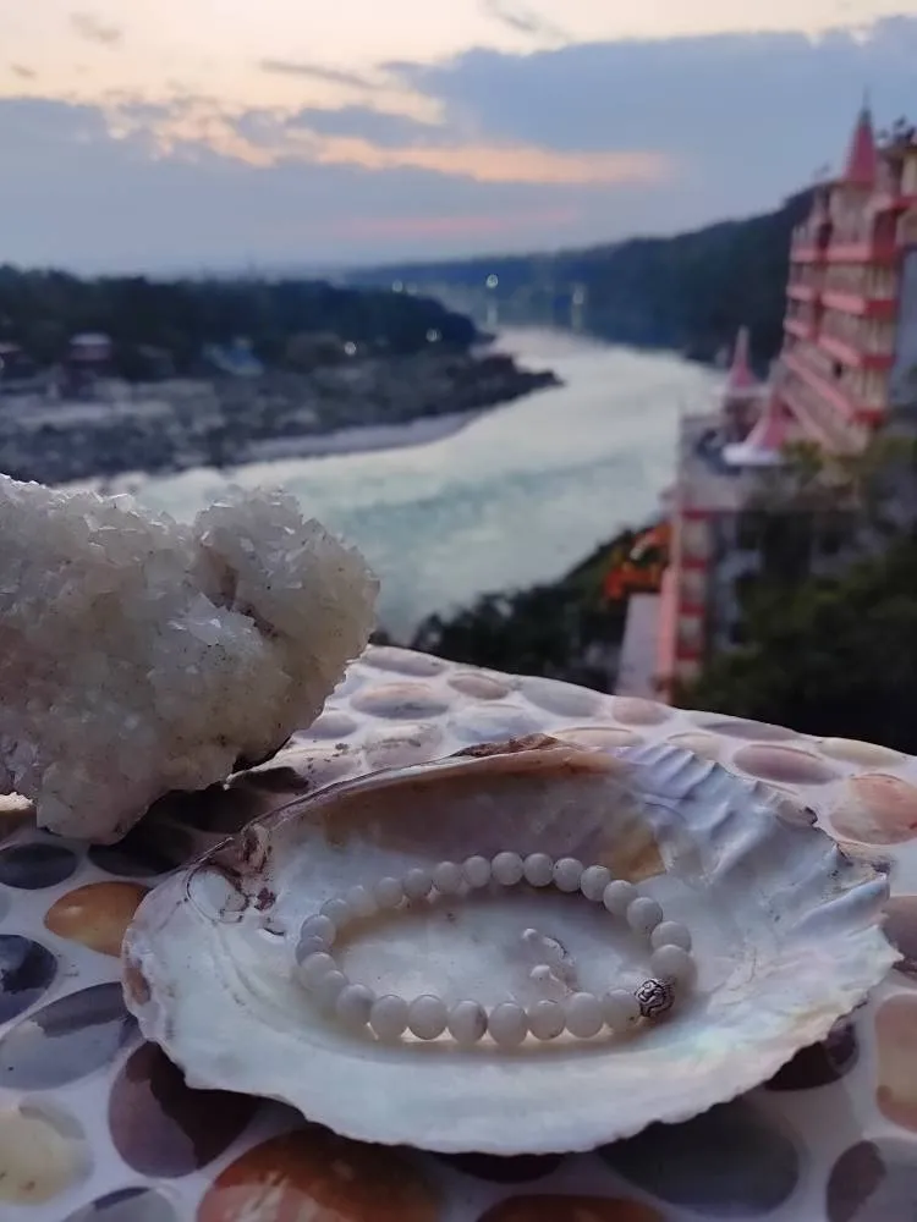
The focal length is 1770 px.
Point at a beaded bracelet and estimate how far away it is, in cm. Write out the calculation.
Position in the image: (505, 1013)
Opposite edges: (296, 962), (688, 954)
Size in pixels = √((688 - 296)² + (962 - 954)²) = 392 px
Real size ≈ 7.2 cm
Depth = focal length × real size / size in pixels = 1770 × 7.2 / 392 = 32.5 cm
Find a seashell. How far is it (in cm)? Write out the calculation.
Position in the image: (478, 943)
Opposite edges: (124, 980), (876, 919)
Size in pixels = √((876 - 124)² + (980 - 919)²) = 754 px
Real size ≈ 14.1 cm
Depth = focal length × real size / size in pixels = 1770 × 14.1 / 754 = 33.1 cm
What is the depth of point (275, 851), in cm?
34.6
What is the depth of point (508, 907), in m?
0.344
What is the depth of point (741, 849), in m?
0.340
